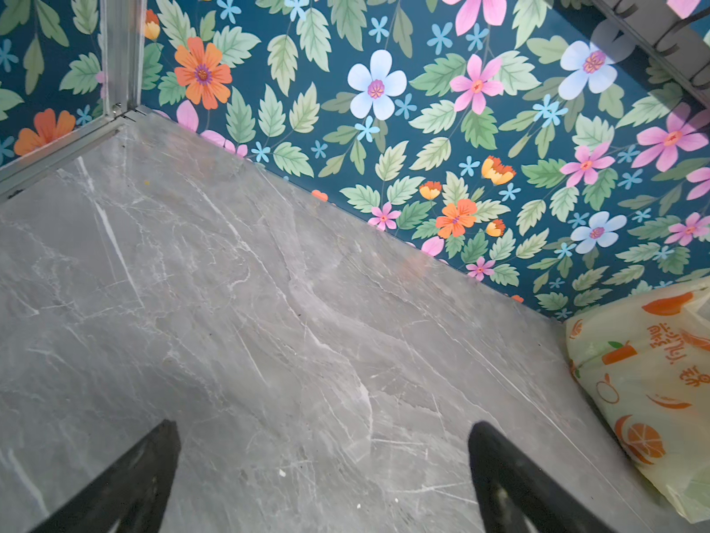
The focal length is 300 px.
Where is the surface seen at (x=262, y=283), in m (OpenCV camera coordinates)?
(-0.109, 0.019, 0.337)

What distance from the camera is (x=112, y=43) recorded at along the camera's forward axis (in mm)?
390

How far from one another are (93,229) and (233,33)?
0.322 metres

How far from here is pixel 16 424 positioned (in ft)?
0.533

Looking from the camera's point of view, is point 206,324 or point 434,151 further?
point 434,151

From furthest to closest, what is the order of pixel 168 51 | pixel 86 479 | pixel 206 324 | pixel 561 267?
1. pixel 561 267
2. pixel 168 51
3. pixel 206 324
4. pixel 86 479

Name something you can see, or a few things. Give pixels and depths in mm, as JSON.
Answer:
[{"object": "bag", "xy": [673, 383], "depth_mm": 469}]

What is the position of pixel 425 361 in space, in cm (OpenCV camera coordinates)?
(8.9, 11.7, 40.0)

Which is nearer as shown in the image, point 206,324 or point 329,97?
point 206,324

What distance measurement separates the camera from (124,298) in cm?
24.4

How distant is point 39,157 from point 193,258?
0.236 metres

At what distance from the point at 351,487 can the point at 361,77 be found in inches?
19.06

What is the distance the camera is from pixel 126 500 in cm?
6.3

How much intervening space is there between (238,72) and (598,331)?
28.87 inches

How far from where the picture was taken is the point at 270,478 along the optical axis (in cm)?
22.1

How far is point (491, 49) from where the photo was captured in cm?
44.0

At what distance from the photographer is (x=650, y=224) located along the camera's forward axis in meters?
0.612

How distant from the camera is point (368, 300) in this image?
0.418 metres
